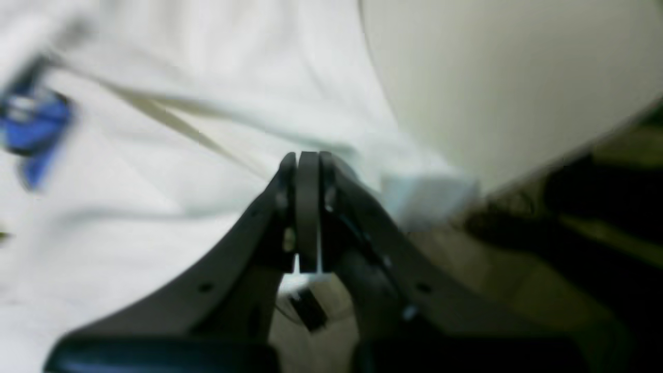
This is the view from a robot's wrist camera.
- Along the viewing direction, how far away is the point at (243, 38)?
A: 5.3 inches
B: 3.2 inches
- A
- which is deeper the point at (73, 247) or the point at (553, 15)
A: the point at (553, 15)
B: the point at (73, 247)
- B
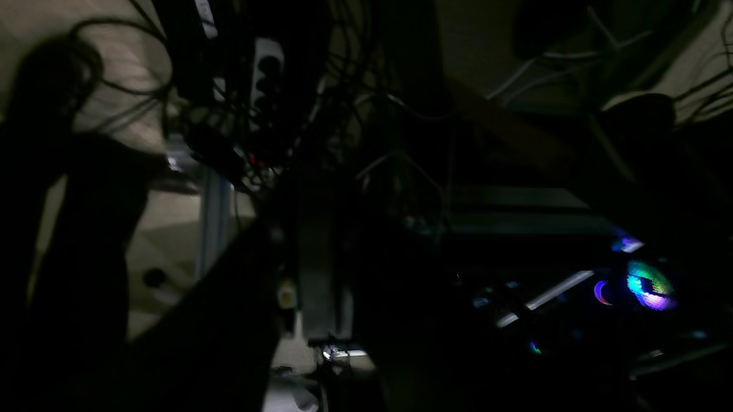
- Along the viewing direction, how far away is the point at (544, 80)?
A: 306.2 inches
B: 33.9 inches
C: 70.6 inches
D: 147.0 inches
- B
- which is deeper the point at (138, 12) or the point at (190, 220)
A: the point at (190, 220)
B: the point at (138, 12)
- A
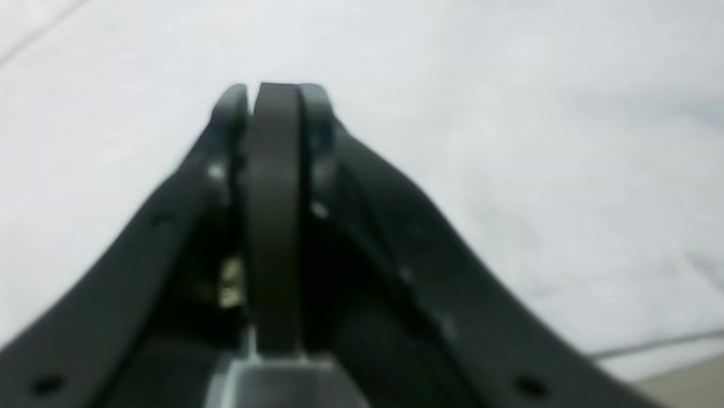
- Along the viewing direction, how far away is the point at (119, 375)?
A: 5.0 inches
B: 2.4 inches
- B
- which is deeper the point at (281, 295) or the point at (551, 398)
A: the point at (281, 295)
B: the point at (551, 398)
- A
